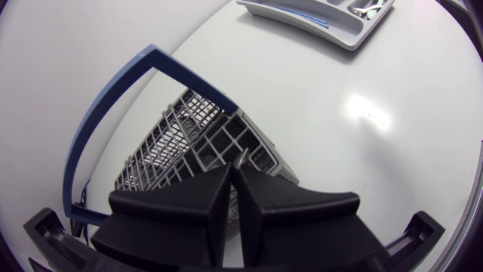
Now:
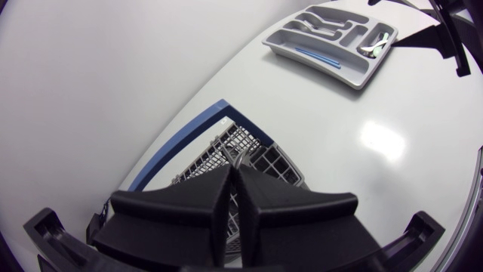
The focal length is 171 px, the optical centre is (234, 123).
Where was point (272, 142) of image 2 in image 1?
[235, 108]
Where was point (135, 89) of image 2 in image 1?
[100, 63]
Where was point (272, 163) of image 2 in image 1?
[236, 138]
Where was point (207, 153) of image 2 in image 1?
[158, 126]
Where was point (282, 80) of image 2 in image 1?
[259, 40]
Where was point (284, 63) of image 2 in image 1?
[262, 23]
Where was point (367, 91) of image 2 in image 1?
[361, 53]
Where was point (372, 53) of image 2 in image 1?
[366, 15]
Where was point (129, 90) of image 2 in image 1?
[94, 64]
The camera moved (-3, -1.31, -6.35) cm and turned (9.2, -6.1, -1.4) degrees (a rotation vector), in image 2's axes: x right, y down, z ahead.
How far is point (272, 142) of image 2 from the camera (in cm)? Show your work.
Same point in image 1: (235, 108)
Lens distortion: small
Without the rotation = (235, 108) rotated by (-9.2, 6.1, 1.4) degrees = (253, 136)
Parallax in x = 253 - 272 = -19 px
Pixels from centre = 253 - 234 = 19 px
Depth = (focal length · move right - pixels from centre · move ahead) / parallax = (171 · (-3) - 19 · (-6.35)) / (-19) = (-513 - (-120.65)) / (-19) = -392.35 / (-19) = 20.7 cm
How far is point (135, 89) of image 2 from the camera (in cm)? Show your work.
Same point in image 1: (100, 63)
Lens distortion: too large to triangulate
Depth ≈ 56.5 cm
